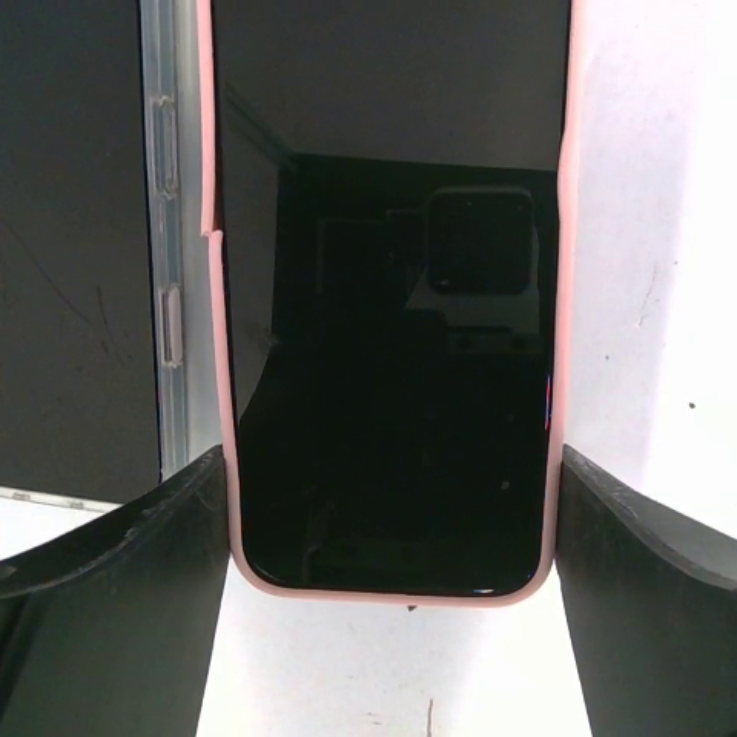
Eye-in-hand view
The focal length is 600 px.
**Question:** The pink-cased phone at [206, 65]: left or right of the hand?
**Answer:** That's left.

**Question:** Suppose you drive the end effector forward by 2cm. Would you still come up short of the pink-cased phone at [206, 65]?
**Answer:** yes

